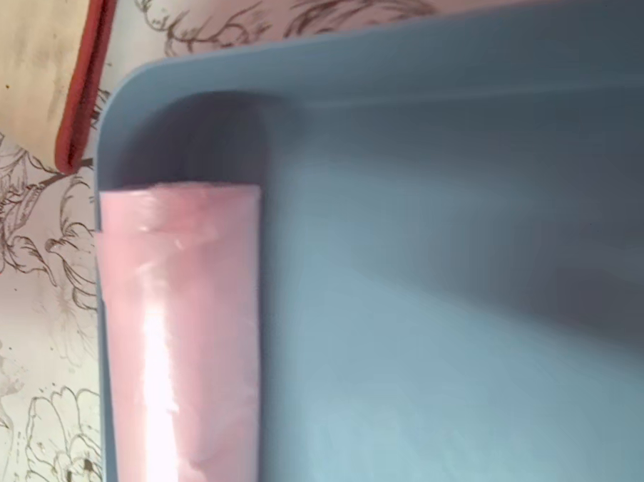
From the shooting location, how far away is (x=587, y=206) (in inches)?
5.44

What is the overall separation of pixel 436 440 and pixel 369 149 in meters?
0.083

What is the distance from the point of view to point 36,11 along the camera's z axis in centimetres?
18.5

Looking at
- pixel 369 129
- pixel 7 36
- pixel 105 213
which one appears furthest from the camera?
pixel 7 36

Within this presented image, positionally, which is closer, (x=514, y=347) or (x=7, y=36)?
(x=514, y=347)

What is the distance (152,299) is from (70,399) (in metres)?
0.129

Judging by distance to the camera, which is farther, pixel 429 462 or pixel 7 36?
pixel 7 36

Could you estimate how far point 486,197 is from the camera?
5.70 inches

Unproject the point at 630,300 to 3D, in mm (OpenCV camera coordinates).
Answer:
(68, 14, 137)

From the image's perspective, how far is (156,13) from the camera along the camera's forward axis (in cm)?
17.6

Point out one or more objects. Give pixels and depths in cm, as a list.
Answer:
- box floor (544, 303): 14.3 cm

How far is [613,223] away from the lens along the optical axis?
0.137 m

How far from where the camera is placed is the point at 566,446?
0.144 m

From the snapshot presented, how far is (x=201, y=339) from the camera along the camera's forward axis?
0.433 ft

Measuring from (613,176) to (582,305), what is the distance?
29 millimetres

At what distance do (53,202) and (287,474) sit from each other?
0.152 metres

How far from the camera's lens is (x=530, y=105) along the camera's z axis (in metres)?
0.140

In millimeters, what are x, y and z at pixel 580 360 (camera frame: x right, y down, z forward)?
(60, 29, 141)
